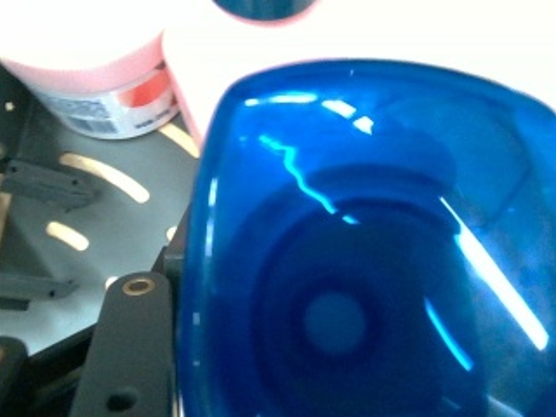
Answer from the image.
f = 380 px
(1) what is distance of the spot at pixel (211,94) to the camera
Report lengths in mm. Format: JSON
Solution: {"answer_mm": 129}
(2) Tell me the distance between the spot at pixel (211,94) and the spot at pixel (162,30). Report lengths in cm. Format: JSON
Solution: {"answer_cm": 4.8}
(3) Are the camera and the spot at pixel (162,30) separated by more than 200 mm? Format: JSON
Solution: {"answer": false}
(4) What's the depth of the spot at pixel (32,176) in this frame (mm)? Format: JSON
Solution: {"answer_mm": 167}
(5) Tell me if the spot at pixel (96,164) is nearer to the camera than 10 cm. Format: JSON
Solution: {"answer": false}
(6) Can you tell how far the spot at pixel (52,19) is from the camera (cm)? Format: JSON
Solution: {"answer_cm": 14.7}
